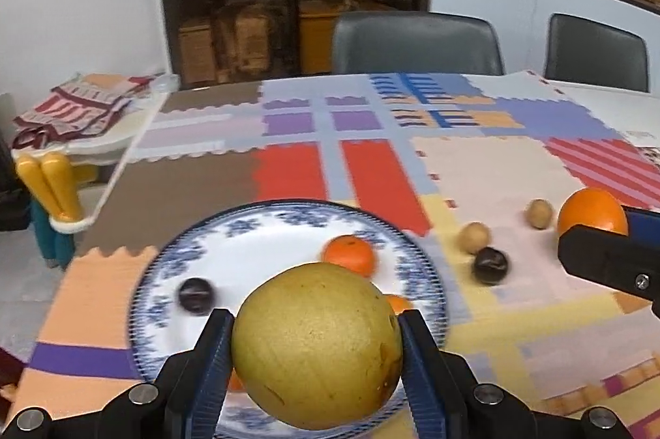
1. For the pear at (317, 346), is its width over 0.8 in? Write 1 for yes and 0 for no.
1
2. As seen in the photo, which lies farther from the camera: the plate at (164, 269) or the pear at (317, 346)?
plate
